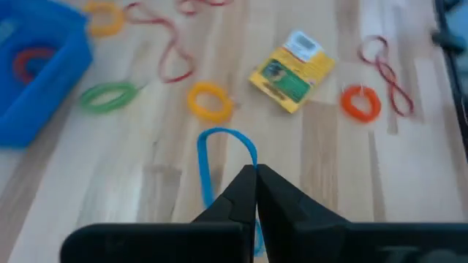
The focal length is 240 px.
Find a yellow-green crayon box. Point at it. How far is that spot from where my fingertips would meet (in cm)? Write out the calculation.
Where the fingertips would meet: pixel (257, 175), depth ≈ 11.0 cm
Yellow-green crayon box: pixel (297, 66), depth ≈ 30.6 cm
Ahead = object depth − fingertip depth = 30.6 − 11.0 = 19.6 cm
Right of the fingertips ≈ 7.1 cm
Down from the fingertips ≈ -10.6 cm
Distance = √(ahead² + right² + down²) = √(19.6² + 7.1² + (-10.6)²) = 23.4 cm
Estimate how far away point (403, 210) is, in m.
0.274
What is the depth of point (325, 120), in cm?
29.9
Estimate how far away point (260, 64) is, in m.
0.312
